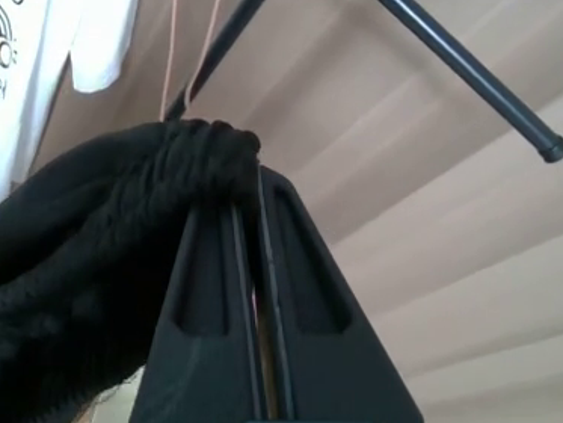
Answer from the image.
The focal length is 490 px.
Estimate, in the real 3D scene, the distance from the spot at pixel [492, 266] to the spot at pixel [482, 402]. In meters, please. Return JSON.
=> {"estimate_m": 0.427}
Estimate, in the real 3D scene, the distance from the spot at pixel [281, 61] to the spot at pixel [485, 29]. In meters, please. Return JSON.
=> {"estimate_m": 0.275}
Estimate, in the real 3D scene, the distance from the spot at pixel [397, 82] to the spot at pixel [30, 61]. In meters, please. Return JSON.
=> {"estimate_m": 0.522}
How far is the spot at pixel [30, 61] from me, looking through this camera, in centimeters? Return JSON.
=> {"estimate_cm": 67.6}
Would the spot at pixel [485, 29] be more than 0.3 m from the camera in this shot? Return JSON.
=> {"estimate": true}
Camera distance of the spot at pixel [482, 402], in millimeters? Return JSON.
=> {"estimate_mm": 1123}
